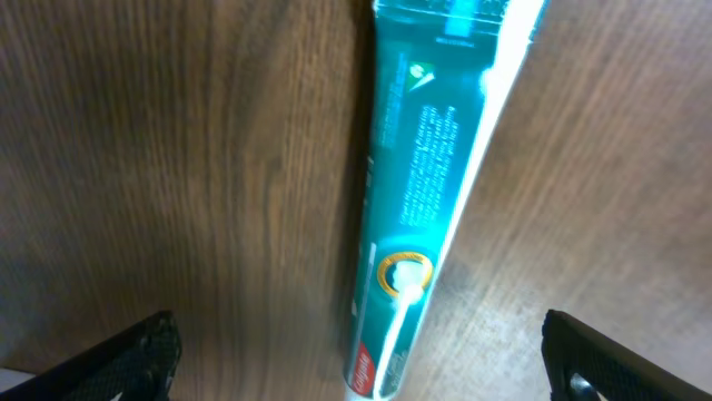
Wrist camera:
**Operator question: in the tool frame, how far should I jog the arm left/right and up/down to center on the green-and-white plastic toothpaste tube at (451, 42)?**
Right by 0.021 metres / up by 0.070 metres

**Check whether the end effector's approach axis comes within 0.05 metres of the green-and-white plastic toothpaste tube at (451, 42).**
No

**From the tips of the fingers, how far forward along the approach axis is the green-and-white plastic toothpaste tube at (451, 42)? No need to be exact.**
1 centimetre

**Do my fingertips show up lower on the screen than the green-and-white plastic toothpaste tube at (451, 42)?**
Yes

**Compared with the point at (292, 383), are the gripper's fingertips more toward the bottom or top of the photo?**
Top

